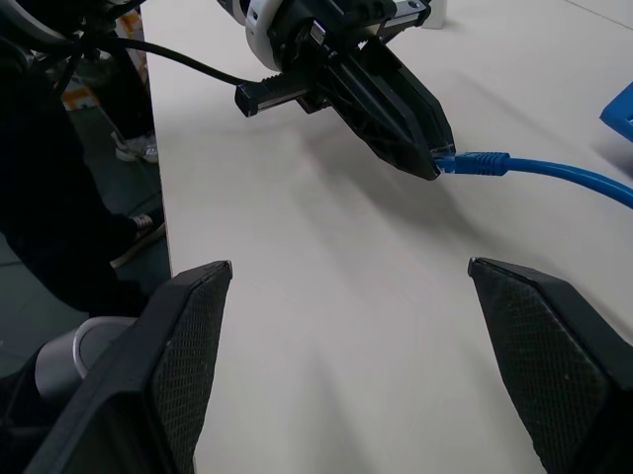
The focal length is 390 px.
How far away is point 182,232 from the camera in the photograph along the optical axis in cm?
25.5

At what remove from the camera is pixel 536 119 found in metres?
0.258

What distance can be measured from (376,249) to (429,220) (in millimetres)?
35

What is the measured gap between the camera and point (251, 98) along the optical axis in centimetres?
18.0

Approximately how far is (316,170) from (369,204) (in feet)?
0.159

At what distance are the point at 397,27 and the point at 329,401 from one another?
0.604 ft

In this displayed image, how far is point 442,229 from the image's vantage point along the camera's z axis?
0.218 metres

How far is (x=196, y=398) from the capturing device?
7.5 centimetres

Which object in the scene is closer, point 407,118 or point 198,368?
point 198,368

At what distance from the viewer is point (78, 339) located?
1.204ft

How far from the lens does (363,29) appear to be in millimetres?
179

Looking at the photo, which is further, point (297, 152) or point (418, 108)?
point (297, 152)

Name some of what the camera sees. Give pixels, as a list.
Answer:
- cable (554, 173)

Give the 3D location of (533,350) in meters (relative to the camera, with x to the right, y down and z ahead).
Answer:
(0.043, 0.022, 0.074)

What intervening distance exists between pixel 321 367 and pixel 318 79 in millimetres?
142

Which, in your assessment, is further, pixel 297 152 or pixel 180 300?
pixel 297 152

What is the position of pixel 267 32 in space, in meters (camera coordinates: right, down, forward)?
(-0.023, -0.105, 0.199)

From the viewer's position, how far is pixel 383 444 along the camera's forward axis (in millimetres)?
155
